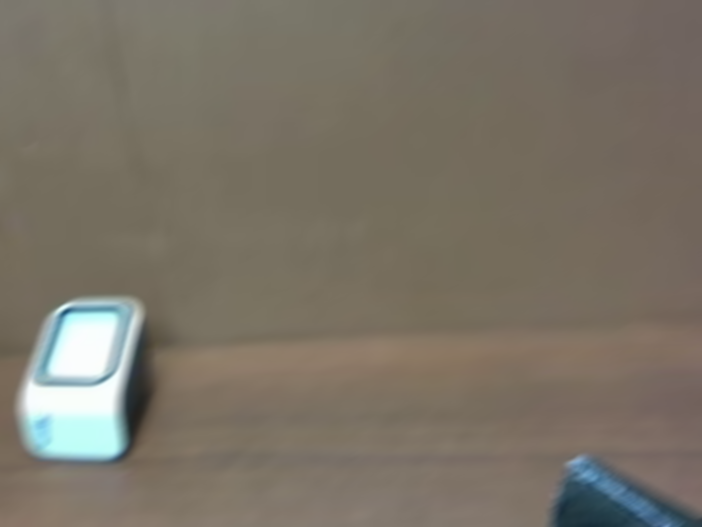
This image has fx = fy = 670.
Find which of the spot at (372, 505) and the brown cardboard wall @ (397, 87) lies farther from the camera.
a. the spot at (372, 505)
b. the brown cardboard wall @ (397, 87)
b.
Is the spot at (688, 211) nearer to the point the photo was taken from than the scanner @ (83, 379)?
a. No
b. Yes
a.
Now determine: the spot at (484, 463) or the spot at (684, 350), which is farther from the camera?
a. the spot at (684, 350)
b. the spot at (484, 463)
a.
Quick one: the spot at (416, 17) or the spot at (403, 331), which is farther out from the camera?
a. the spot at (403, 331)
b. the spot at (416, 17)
a.
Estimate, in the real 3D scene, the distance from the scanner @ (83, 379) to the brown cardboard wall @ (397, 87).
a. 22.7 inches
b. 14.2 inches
b.
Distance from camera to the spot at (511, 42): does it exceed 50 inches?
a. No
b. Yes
a.
